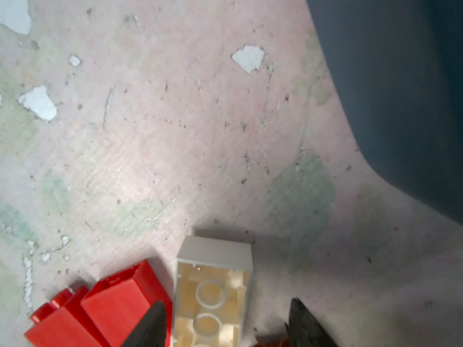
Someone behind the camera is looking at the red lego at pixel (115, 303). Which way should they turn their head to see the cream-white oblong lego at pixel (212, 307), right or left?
Right

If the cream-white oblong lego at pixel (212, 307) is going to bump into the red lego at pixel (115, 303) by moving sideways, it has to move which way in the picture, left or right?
Left

